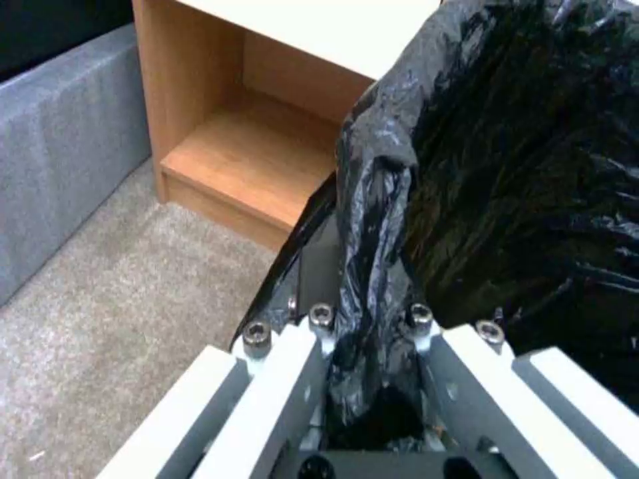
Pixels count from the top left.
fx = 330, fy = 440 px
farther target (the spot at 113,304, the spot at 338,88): The spot at 338,88
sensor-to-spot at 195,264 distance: 53 centimeters
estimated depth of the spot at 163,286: 49 centimeters
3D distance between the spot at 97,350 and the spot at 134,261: 12 centimeters
